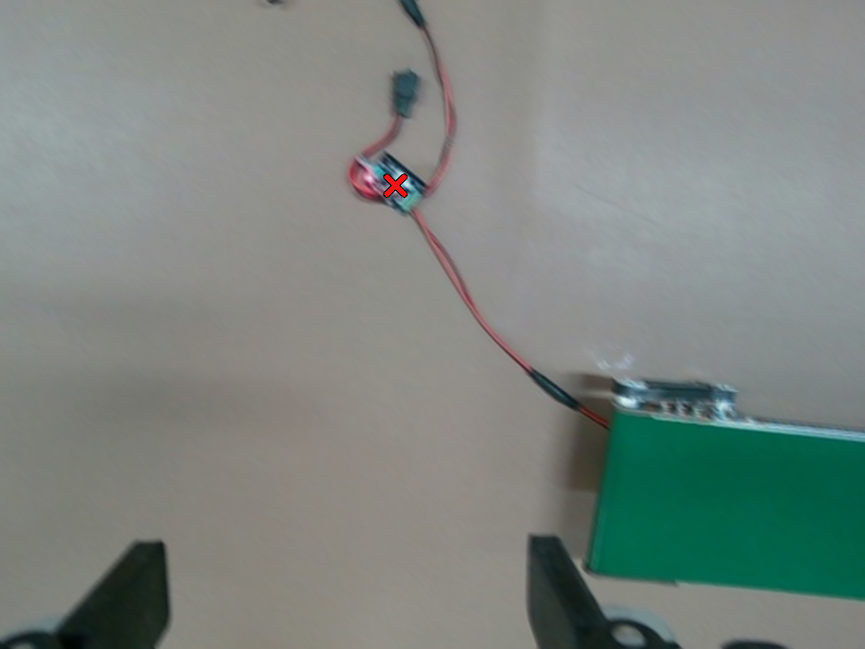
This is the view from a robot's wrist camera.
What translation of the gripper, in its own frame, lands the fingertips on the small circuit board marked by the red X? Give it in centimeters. 1.4 right; 15.0 up; 40.1 forward
